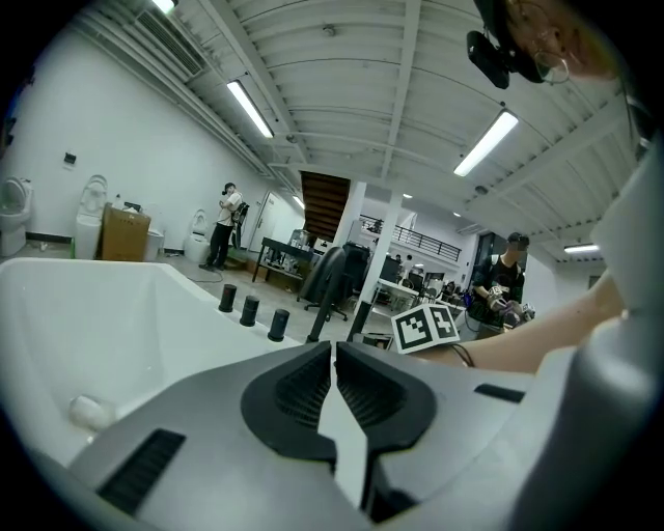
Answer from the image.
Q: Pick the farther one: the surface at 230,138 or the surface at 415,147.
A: The surface at 230,138.
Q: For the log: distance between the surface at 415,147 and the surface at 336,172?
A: 1.69 m.
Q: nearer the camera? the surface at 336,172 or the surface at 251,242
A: The surface at 336,172.
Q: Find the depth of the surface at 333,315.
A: 2.51 m.
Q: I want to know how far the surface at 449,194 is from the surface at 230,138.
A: 4.62 m.
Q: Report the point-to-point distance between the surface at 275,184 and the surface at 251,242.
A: 2.03 m.
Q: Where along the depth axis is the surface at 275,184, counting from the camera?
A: 4.56 m.
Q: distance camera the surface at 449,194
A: 2.67 m.
